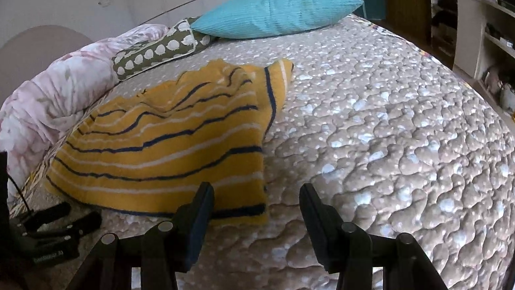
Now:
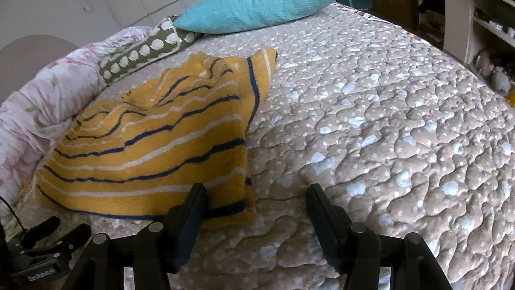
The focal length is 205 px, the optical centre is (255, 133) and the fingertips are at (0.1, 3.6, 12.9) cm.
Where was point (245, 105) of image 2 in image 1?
[263, 115]
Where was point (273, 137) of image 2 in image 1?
[287, 148]
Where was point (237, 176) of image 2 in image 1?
[255, 181]
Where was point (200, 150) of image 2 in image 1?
[221, 156]
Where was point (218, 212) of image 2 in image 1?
[230, 214]
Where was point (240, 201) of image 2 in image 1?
[256, 206]
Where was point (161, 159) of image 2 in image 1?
[180, 161]
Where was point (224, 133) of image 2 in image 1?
[243, 140]
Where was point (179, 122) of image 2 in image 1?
[200, 128]
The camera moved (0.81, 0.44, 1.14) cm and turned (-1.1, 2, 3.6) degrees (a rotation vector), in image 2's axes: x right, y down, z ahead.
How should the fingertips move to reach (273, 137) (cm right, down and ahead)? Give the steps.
Match in image 1: (287, 148)
Lens distortion: small
Without the rotation = (287, 148) rotated by (1.1, -2, -3.6) degrees = (280, 142)
Disparity in x = 280 - 273 = 7 px, too small to triangulate
Depth ≈ 16.6 cm
Right of the camera = (x - centre x) * depth / focal length = (273 - 255) * 16.6 / 205 = 1.5 cm
Down from the camera = (y - centre y) * depth / focal length = (137 - 133) * 16.6 / 205 = 0.3 cm
From the fingertips = (right, down, depth) - fingertips = (1.5, 0.3, 16.6) - (0.1, 3.6, 12.9) = (1.4, -3.3, 3.7) cm
Between the fingers? no
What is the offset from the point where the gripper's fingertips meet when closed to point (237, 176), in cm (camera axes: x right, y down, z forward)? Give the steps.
Match in image 1: (255, 181)
Lens distortion: small
Without the rotation = (255, 181) rotated by (1.1, -2, -3.6) degrees = (251, 177)
Disparity in x = 251 - 237 = 14 px
Pixels from centre = 251 - 255 = -4 px
Depth = (focal length * move right - pixels from centre * move ahead) / disparity = (205 * 0.81 - (-4) * 1.14) / 14 = (166.05 - (-4.56)) / 14 = 170.61 / 14 = 12.2 cm
Right of the camera = (x - centre x) * depth / focal length = (237 - 255) * 12.2 / 205 = -1.1 cm
Down from the camera = (y - centre y) * depth / focal length = (176 - 133) * 12.2 / 205 = 2.6 cm
From the fingertips = (right, down, depth) - fingertips = (-1.1, 2.6, 12.2) - (0.1, 3.6, 12.9) = (-1.2, -1.0, -0.7) cm
Between the fingers? maybe
